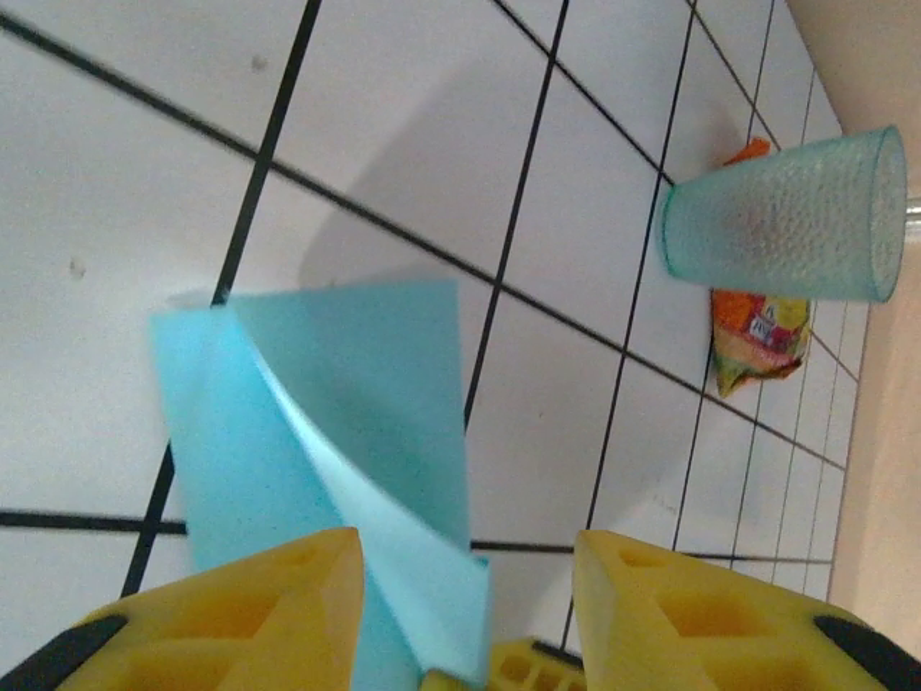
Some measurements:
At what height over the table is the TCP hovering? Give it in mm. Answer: 88
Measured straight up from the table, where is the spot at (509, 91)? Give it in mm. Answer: 0
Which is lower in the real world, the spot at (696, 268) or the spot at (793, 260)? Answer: spot at (696, 268)
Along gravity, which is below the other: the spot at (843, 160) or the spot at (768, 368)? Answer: spot at (768, 368)
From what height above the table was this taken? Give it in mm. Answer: 153
